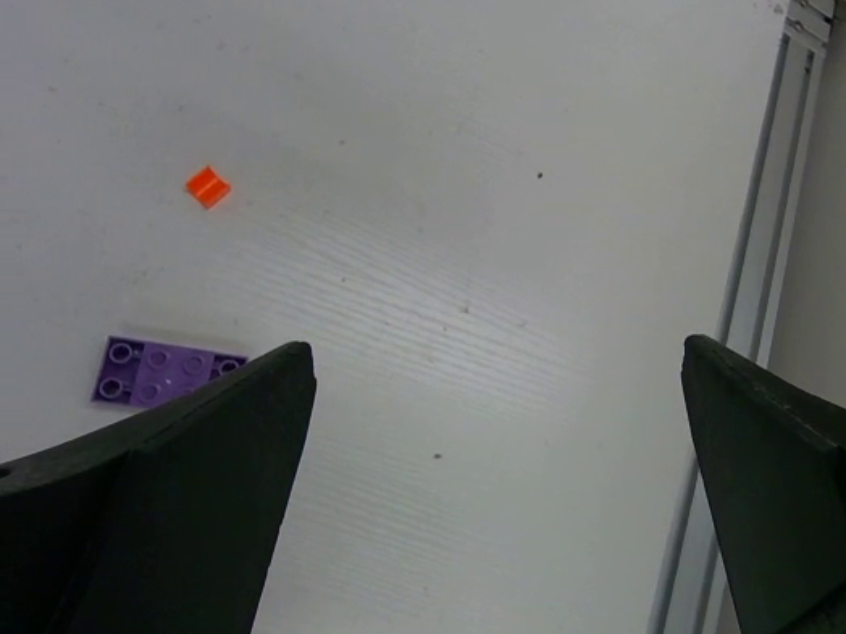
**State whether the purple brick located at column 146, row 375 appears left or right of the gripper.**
left

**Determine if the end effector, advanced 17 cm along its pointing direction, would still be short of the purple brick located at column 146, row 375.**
No.

